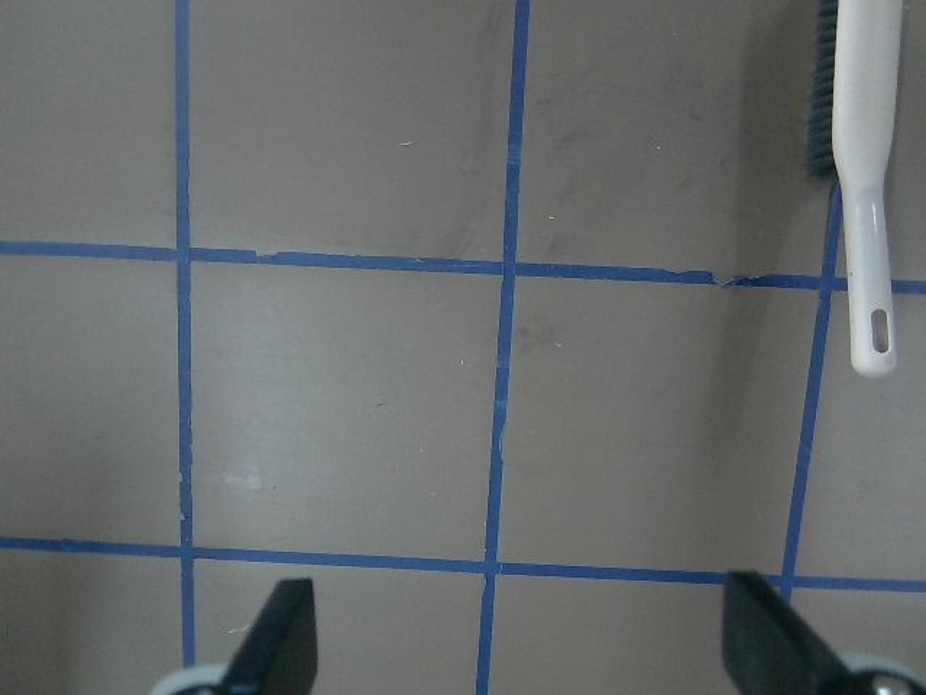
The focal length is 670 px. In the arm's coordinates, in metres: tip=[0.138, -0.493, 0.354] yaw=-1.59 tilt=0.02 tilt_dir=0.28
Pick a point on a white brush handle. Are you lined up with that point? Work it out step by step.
White brush handle: pixel (870, 22)
Spot straight below the gripper: (488, 384)
Offset right in the picture ≈ 0.245 m
Offset up in the picture ≈ 0.234 m
Picture right, in the arm's axes = (cos(yaw), sin(yaw)) = (cos(-1.59), sin(-1.59)) = (-0.019, -1.000)
Picture up, in the arm's axes = (-sin(yaw), cos(yaw)) = (1.000, -0.019)
Move = offset right × picture right + offset up × picture up = 0.245 × (-0.019, -1.000) + 0.234 × (1.000, -0.019) = (0.229, -0.249) m
Target = tip + move = (0.138, -0.493) + (0.229, -0.249) = (0.367, -0.742) m
Distance to move = √(0.229² + (-0.249)²) = 0.338 m
Lined up (within 0.02 m)? 0.338 ≥ 0.02, so no
